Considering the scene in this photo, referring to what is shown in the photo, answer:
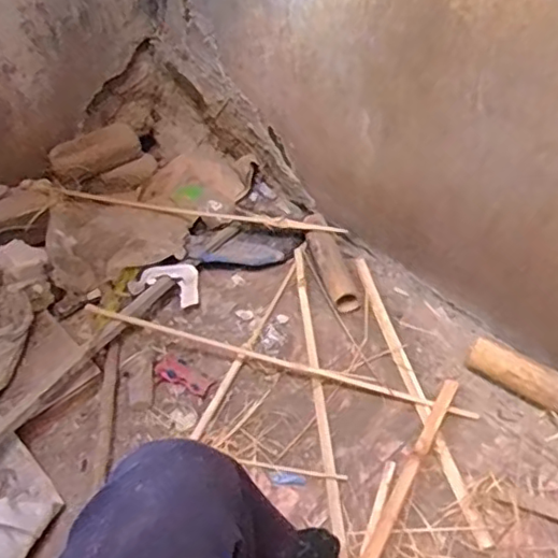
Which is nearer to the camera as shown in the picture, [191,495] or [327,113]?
[191,495]

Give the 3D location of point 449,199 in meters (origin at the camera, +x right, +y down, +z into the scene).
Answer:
(0.295, -0.138, 1.105)

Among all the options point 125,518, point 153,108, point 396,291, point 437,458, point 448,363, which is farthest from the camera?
point 153,108

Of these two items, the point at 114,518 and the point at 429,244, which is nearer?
the point at 114,518

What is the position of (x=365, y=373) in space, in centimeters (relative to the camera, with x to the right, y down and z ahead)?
(15.9, 17.5, 119.0)

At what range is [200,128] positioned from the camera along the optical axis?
163.1 centimetres

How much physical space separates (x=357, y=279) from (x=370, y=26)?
1.636 feet

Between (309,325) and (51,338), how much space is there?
51.2 cm

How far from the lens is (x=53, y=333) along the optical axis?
1.27m

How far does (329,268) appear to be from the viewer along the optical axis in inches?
52.26

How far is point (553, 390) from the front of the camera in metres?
1.06

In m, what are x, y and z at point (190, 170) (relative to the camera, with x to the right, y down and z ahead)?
(-0.224, -0.276, 1.616)

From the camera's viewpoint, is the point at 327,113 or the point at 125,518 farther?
the point at 327,113

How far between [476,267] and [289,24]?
0.54 meters

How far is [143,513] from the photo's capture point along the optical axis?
483 mm

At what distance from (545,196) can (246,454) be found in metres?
0.62

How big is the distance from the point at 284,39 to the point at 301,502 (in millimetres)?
809

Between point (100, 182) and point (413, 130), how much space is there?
30.41 inches

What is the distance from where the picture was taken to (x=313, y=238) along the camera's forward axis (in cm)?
137.1

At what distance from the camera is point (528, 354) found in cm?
114.6

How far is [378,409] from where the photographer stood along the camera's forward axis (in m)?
1.13

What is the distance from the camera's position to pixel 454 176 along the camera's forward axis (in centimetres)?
106.7

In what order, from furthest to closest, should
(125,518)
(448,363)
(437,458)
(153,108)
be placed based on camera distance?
(153,108) → (448,363) → (437,458) → (125,518)
